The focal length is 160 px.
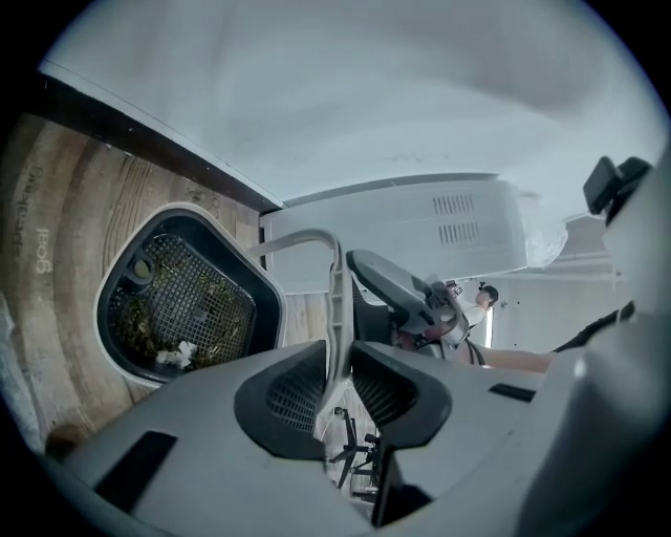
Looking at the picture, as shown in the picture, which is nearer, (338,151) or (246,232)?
(338,151)

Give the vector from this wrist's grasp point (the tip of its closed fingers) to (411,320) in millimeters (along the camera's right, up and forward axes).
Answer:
(66, 3, 32)

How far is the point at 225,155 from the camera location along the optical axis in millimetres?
236

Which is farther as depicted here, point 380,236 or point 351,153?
point 380,236

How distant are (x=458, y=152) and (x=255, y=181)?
496 mm

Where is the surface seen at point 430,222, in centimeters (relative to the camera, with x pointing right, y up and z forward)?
(24.5, 11.8, 36.6)

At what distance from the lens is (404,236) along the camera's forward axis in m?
0.391

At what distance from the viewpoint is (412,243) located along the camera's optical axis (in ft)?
1.266

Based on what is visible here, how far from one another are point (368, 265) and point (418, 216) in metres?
0.338

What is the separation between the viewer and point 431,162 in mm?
310

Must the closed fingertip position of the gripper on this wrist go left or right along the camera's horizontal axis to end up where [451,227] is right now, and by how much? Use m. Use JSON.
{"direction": "right", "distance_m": 0.291}

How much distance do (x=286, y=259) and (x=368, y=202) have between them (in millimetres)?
297

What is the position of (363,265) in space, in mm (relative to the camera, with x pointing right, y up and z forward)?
(22, 2, 127)

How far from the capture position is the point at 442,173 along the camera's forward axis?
13.64 inches

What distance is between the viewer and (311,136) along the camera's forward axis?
237 millimetres

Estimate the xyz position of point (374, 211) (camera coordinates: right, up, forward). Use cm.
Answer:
(10.6, 15.4, 40.6)

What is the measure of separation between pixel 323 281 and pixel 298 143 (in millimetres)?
341

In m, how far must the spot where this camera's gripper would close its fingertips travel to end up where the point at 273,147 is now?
0.340

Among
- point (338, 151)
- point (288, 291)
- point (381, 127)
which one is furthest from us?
point (288, 291)

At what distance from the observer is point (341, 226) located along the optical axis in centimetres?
43.6

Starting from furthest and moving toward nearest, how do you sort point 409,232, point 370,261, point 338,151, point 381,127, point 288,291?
point 288,291 → point 409,232 → point 338,151 → point 381,127 → point 370,261

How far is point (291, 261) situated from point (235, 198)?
9.85 inches

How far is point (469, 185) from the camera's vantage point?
326 mm

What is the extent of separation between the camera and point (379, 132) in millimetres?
234

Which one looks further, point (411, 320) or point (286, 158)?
point (286, 158)

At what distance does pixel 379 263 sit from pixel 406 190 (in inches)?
13.85
